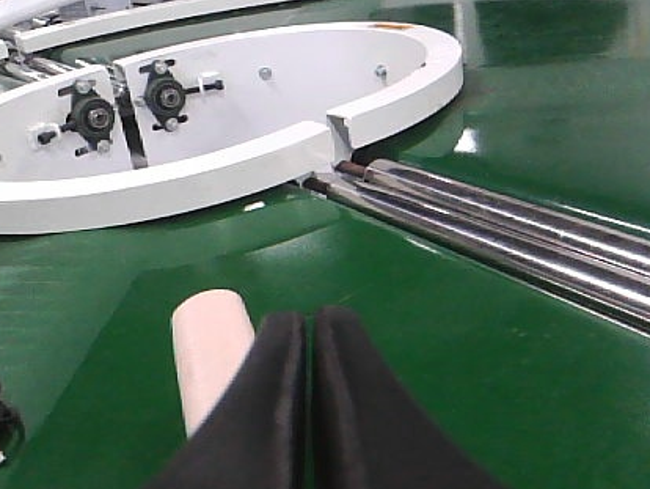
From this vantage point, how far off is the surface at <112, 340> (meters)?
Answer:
0.488 metres.
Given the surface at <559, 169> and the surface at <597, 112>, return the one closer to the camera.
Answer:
The surface at <559, 169>.
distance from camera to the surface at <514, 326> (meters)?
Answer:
0.436 metres.
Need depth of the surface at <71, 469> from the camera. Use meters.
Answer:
0.389 metres.
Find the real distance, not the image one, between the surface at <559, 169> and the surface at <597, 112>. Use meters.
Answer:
0.139 metres.
